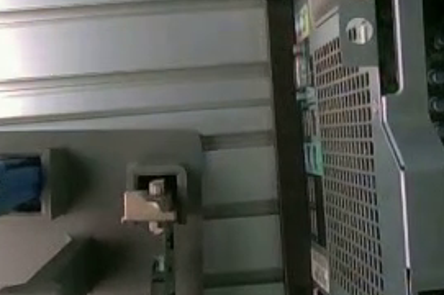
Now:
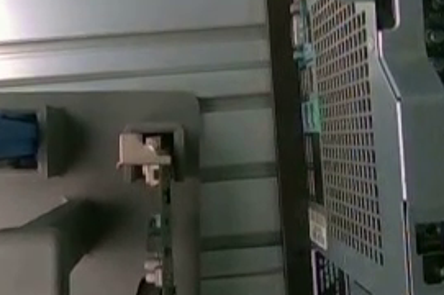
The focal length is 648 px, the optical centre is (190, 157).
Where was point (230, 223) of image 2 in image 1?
[232, 260]
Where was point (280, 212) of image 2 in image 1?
[282, 249]
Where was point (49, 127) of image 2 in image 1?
[53, 169]
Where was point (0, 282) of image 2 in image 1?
out of view
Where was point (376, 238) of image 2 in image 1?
out of view
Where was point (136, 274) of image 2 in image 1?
out of view
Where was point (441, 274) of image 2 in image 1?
out of view
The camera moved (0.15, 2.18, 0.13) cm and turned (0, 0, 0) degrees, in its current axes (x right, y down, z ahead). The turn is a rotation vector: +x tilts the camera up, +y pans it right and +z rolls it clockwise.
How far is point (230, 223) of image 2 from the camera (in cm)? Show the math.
Same point in image 1: (232, 260)
Lens distortion: small
Without the rotation = (232, 260) rotated by (0, 0, 0) degrees = (232, 260)
Shift in y = 260 − 223 = 37 px
Pixels from centre = 260 − 157 = 103 px
Depth = (focal length × move down − pixels from centre × move ahead) ÷ shift = (648 × 2.18 − 103 × 0.13) ÷ 37 = (1412.64 − 13.39) ÷ 37 = 1399.25 ÷ 37 = 37.8 cm
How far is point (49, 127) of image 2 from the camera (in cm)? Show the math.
Same point in image 1: (53, 169)
Lens distortion: small
Without the rotation = (53, 169) rotated by (0, 0, 0) degrees = (53, 169)
Shift in y = 169 − 127 = 42 px
Pixels from centre = 169 − 157 = 12 px
Depth = (focal length × move down − pixels from centre × move ahead) ÷ shift = (648 × 2.18 − 12 × 0.13) ÷ 42 = (1412.64 − 1.56) ÷ 42 = 1411.08 ÷ 42 = 33.6 cm
